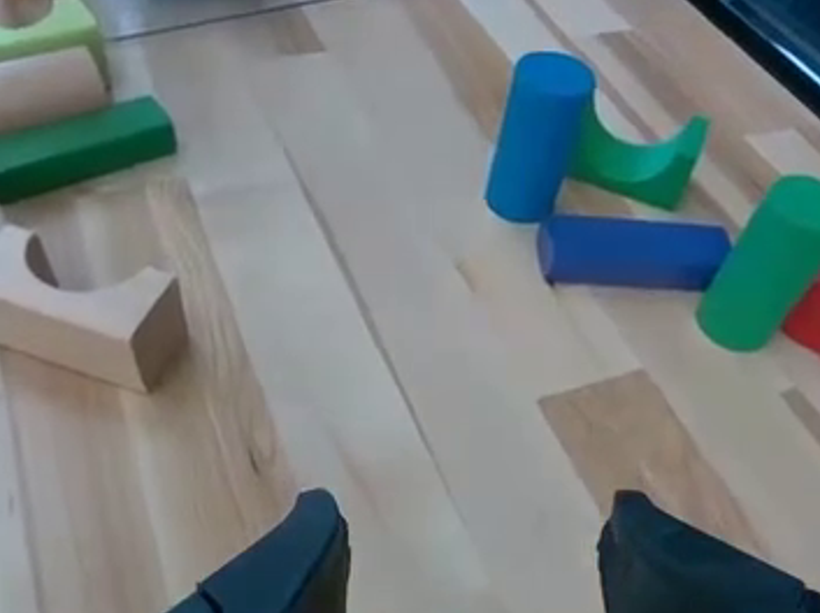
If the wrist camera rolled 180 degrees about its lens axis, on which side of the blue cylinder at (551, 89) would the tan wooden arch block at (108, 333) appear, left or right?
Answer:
Right.
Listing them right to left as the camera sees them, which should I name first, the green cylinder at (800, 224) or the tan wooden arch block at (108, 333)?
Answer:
The green cylinder.
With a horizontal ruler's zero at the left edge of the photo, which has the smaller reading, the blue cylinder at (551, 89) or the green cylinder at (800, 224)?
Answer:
The blue cylinder.
